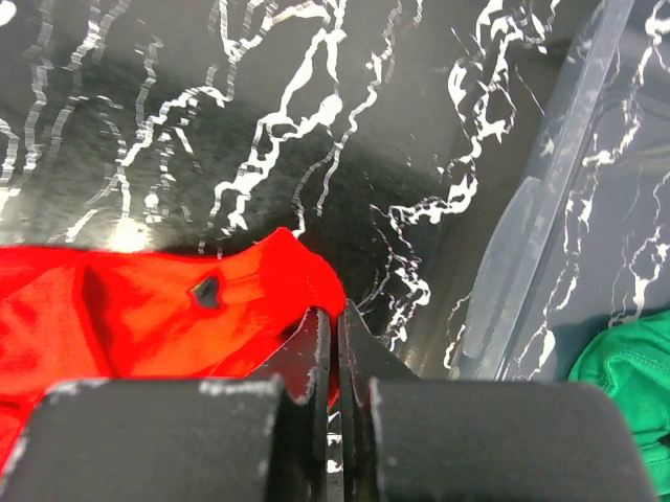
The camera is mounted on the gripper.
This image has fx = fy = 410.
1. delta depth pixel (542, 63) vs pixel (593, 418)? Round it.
Approximately 10 inches.
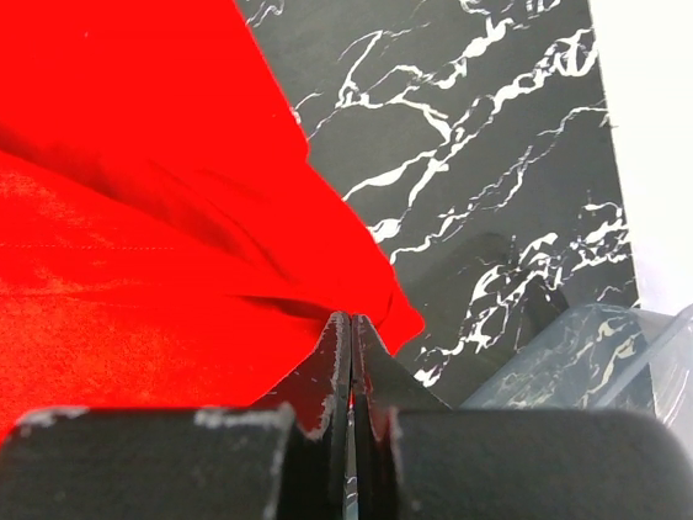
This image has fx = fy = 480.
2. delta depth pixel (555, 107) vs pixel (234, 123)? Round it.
Approximately 3 inches.
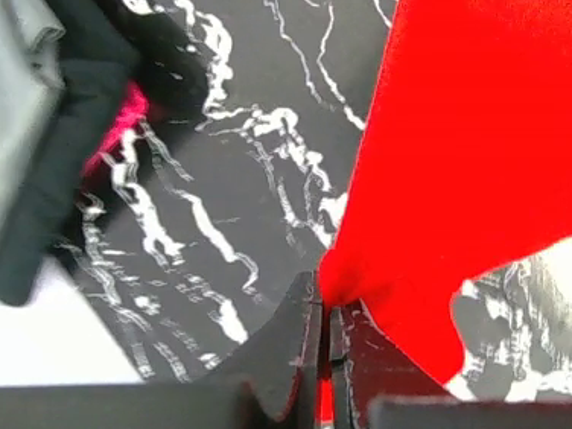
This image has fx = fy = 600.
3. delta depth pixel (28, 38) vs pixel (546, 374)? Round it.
Approximately 2 inches.
